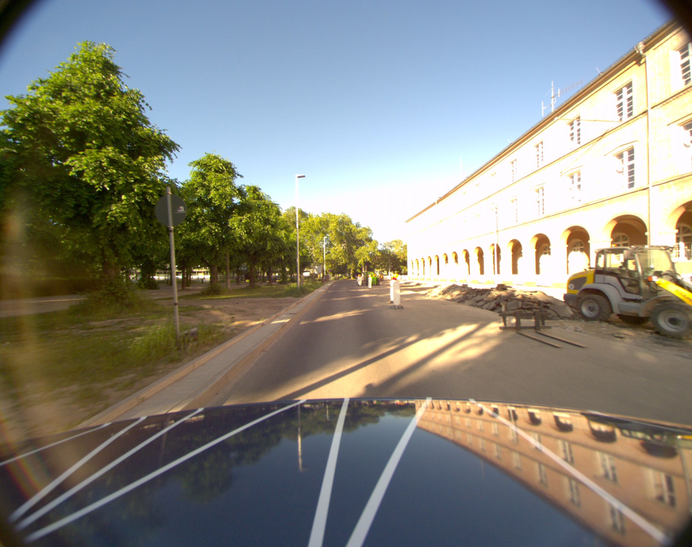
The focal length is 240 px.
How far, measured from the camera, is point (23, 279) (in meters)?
22.4

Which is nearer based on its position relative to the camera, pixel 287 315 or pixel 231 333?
pixel 231 333

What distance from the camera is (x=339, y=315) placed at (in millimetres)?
10021

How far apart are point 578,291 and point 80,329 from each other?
1585 cm

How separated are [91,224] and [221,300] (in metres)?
7.48

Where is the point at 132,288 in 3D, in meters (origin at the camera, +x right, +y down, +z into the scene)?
(-9.02, 0.50, 10.20)

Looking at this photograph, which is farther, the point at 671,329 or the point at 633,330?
the point at 633,330

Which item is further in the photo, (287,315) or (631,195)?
(631,195)

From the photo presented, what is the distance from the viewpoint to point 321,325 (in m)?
8.13

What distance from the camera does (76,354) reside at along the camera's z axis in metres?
4.77

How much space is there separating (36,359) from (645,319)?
13.7 m

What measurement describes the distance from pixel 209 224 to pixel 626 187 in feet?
84.5

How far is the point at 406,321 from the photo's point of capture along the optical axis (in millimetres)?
8375

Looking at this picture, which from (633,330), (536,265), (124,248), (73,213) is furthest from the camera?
(536,265)

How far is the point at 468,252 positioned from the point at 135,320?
3603 cm

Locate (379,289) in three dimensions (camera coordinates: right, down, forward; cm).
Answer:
(338, 138, 2564)

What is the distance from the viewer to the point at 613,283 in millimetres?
7258

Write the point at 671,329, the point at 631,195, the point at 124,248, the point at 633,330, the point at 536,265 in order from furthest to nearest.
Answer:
the point at 536,265 > the point at 631,195 > the point at 124,248 > the point at 633,330 > the point at 671,329

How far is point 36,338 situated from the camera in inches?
243

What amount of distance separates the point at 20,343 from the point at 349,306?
1030cm

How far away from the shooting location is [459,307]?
11580mm

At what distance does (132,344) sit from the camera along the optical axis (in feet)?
17.8

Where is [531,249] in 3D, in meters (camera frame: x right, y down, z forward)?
(16.65, -2.40, 21.90)
